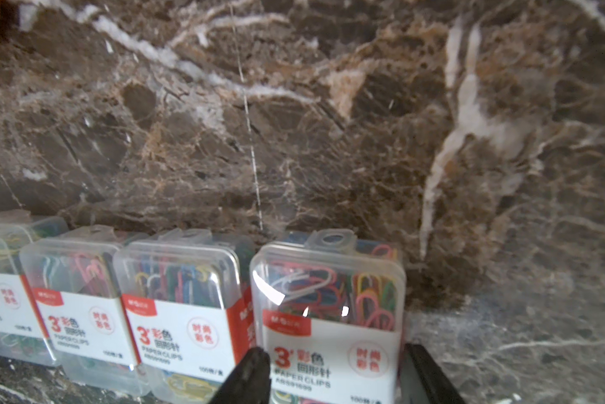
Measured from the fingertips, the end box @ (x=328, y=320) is 1.5 cm away.
